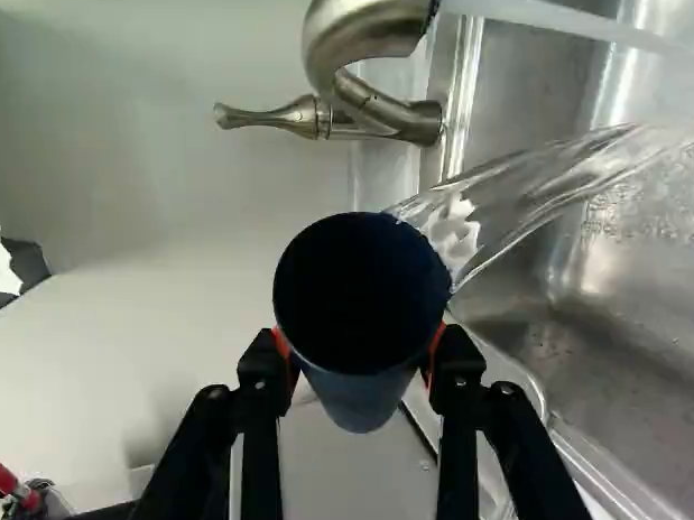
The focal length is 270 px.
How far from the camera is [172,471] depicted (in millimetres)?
90

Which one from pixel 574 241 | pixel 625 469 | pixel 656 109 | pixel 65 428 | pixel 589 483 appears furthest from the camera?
pixel 65 428

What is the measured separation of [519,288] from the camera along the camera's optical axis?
0.397 metres

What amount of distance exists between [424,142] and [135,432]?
69.1cm

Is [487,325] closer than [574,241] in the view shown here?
Yes

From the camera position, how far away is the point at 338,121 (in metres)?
0.309

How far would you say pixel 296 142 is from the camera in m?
0.416

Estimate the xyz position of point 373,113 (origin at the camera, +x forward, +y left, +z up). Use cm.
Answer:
(28.4, -2.8, 15.3)

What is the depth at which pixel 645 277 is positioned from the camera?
31.6cm

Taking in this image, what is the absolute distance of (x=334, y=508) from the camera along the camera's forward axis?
34.5 cm

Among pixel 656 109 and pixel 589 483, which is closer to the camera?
pixel 589 483

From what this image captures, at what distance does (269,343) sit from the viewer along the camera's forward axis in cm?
13.3

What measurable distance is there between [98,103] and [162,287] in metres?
0.250

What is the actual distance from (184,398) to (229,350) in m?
0.124

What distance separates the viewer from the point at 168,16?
32.7cm

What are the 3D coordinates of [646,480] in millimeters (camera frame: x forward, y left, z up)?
(177, -226, -166)

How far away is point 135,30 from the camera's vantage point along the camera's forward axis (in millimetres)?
322

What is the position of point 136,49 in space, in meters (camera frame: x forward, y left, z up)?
(0.328, 0.251, 0.251)

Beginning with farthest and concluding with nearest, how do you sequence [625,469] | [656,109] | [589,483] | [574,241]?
[574,241] > [656,109] > [589,483] > [625,469]

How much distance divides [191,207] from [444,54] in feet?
1.311

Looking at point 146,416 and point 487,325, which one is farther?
point 146,416

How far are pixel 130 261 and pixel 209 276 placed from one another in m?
0.103

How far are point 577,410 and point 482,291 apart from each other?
0.175 meters
